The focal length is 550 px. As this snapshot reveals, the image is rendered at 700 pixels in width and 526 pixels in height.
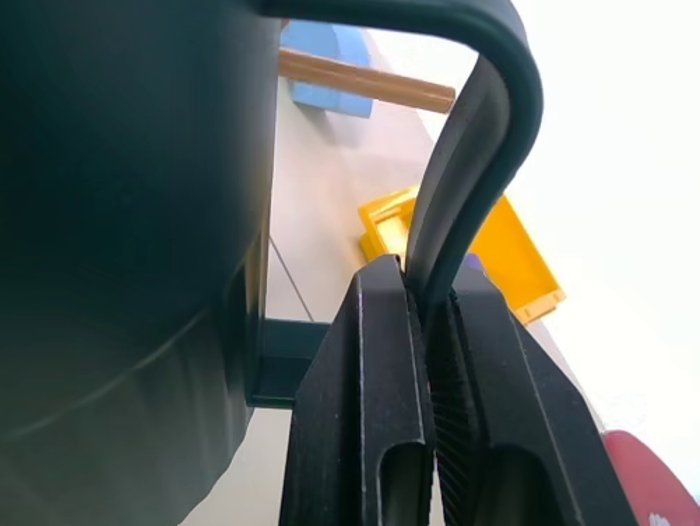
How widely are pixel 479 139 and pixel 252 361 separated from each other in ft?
0.192

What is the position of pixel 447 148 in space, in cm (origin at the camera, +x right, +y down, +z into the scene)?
(1.3, -1.5, 7.1)

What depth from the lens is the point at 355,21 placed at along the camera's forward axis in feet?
0.177

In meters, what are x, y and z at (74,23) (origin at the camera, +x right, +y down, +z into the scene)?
(-0.024, -0.021, 0.046)

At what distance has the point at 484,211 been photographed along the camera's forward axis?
0.067 meters

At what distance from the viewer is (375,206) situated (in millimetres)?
388

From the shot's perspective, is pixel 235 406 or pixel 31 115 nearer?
pixel 31 115

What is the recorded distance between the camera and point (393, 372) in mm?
65

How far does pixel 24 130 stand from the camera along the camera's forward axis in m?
0.049

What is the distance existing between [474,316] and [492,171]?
0.021 metres

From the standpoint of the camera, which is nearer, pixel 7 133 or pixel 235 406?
pixel 7 133

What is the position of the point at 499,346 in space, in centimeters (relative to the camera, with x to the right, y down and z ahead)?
(1.8, 1.0, 6.9)

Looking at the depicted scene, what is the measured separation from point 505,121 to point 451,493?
44 millimetres

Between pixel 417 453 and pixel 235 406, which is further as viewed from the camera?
pixel 235 406

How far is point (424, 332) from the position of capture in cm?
8.0

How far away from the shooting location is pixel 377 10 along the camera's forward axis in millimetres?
53

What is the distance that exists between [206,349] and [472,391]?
38mm

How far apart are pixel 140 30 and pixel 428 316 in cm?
5.1

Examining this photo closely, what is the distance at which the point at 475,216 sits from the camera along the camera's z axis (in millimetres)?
68

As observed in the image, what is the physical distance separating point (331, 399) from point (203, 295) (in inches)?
0.88

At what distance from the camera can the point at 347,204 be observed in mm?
413
